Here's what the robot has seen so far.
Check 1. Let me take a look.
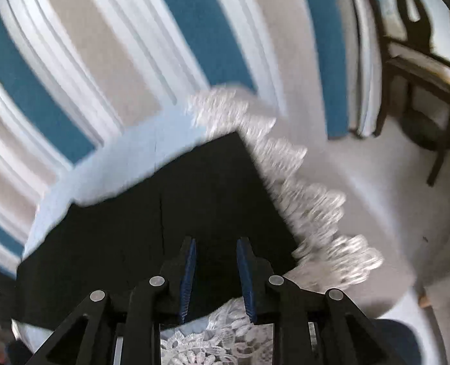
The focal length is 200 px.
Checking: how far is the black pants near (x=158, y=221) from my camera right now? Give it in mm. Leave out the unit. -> 215
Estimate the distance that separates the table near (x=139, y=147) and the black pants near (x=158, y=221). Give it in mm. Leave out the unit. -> 253
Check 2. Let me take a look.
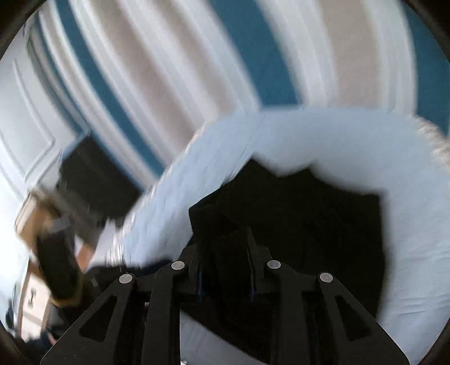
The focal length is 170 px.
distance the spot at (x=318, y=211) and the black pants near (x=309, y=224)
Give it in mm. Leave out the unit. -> 22
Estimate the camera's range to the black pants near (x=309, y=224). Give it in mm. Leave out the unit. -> 180
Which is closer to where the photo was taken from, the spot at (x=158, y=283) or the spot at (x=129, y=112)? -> spot at (x=158, y=283)
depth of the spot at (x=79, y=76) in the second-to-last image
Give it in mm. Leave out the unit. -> 411
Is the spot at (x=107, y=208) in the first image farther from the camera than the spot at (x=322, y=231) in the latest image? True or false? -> True
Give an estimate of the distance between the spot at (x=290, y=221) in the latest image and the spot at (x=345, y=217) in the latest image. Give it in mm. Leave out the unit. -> 69
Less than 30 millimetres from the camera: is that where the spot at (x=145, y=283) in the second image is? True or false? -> False
